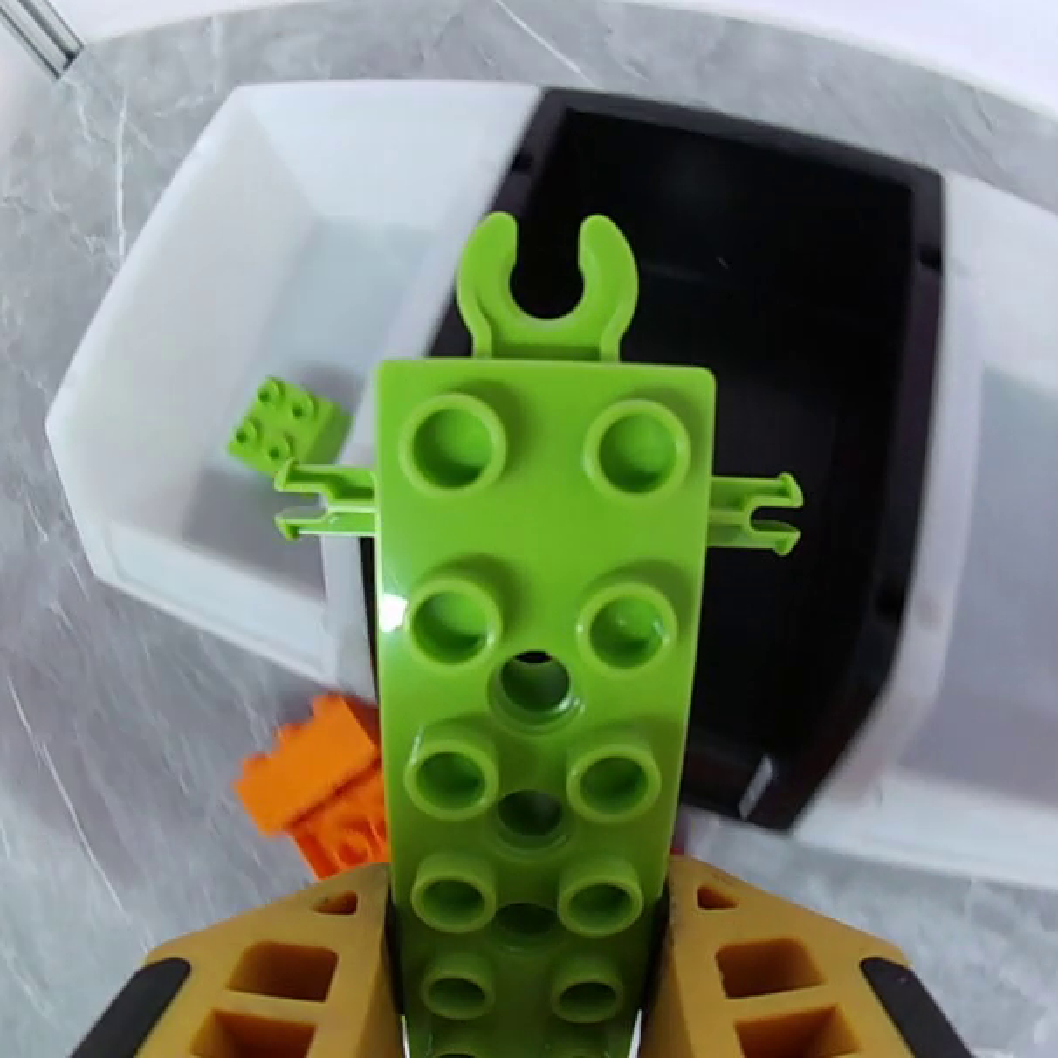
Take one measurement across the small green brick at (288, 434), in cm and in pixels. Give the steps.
Physical size ≈ 3.2 cm
Edge pixels: (267, 477), (310, 391)
Size in pixels = √((310 − 267)² + (477 − 391)²) = 96 px
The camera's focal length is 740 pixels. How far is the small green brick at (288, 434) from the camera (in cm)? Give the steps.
Distance from the camera = focal length × physical size ÷ size in pixels = 740 × 3.2 ÷ 96 = 24.7 cm
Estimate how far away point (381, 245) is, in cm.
27.5
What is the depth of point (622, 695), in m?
0.07
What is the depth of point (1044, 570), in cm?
19.7
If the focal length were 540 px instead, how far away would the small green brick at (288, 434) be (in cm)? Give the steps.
Distance from the camera = focal length × physical size ÷ size in pixels = 540 × 3.2 ÷ 96 = 18.0 cm
